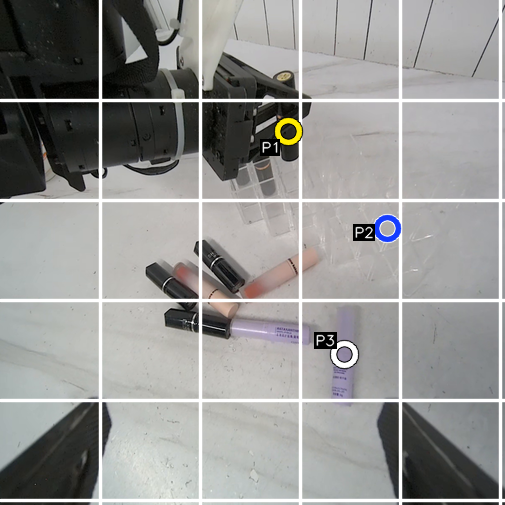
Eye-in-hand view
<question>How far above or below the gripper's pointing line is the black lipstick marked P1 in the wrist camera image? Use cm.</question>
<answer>6.7 centimetres up</answer>
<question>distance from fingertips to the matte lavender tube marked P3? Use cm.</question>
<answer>19.6 centimetres</answer>
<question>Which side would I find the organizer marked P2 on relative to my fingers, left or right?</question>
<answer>right</answer>
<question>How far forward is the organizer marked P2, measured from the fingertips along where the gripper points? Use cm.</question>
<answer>23.4 centimetres</answer>
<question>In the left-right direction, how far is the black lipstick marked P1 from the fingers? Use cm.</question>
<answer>3.6 centimetres right</answer>
